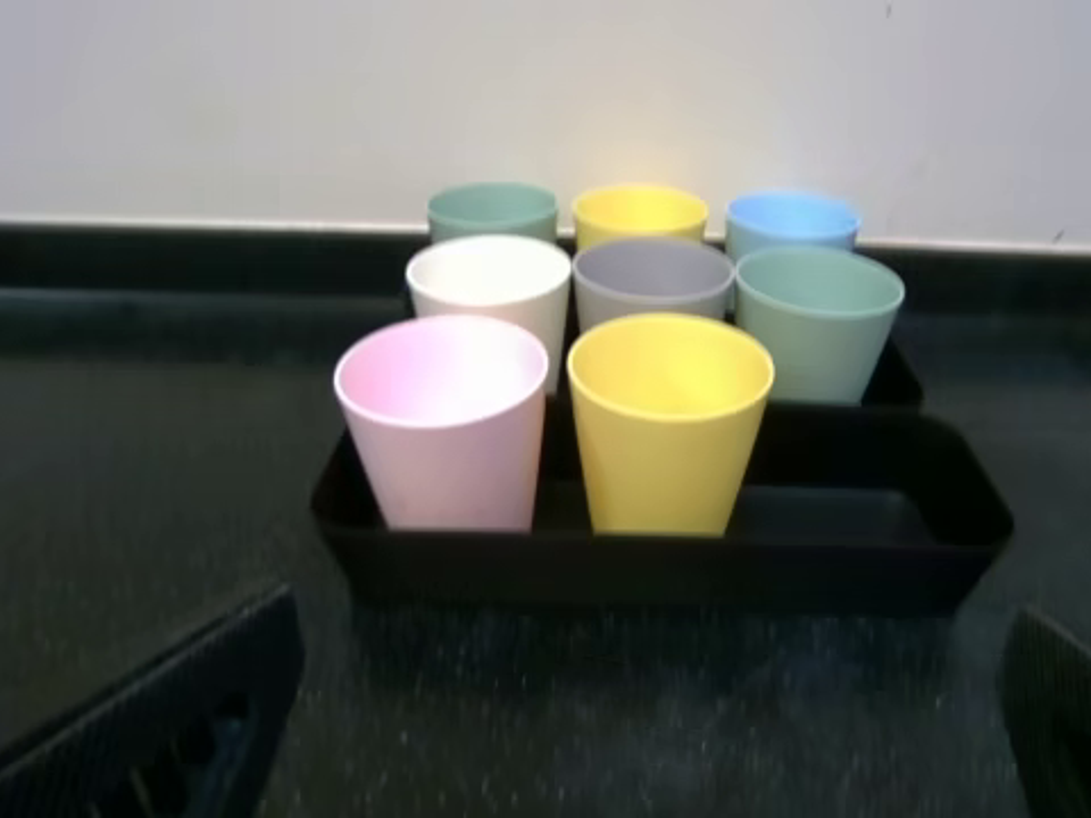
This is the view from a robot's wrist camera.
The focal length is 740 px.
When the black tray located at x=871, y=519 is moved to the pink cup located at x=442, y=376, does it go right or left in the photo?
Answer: left
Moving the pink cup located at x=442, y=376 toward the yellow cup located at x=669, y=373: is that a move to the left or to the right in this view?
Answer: right
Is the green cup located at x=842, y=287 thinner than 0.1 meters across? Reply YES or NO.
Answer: YES.
